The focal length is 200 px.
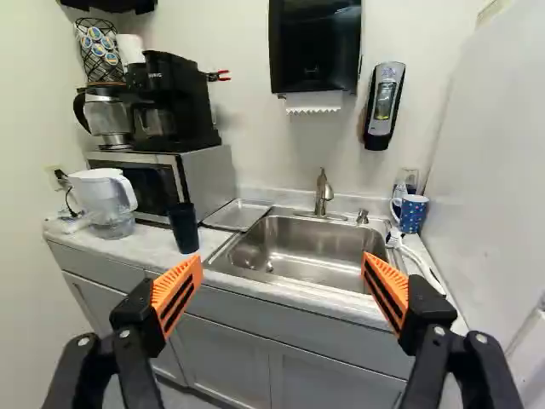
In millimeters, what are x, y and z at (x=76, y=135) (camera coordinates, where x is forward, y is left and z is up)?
(1001, 1023, 393)

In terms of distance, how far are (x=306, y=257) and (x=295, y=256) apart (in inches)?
2.34

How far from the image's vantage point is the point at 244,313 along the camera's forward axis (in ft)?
2.04

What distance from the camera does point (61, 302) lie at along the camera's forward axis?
1.00 m

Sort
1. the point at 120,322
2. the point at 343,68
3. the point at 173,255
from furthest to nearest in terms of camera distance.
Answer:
the point at 173,255 → the point at 343,68 → the point at 120,322

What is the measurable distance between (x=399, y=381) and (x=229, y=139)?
46.33 inches

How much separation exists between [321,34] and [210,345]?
3.729 feet

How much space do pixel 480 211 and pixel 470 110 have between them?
1.021 ft

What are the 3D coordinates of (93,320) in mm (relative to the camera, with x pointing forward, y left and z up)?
(1096, 1023, -589)

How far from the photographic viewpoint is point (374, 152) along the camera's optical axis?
2.978 feet

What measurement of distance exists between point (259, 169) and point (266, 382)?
3.078 feet

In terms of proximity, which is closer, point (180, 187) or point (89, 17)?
point (180, 187)

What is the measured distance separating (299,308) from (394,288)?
0.47m

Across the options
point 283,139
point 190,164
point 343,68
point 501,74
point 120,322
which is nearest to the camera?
point 120,322

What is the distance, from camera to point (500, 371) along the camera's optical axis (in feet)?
0.27

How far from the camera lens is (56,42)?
80.3 cm

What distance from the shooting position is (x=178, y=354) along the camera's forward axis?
35.80 inches

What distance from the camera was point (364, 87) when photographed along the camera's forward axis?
2.684ft

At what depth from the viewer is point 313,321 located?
0.55 metres

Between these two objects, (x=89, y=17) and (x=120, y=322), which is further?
(x=89, y=17)

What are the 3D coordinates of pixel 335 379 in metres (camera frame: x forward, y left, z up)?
(0.617, -0.168, -0.508)

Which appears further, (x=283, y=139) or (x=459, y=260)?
(x=283, y=139)

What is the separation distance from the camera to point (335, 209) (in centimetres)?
103.2
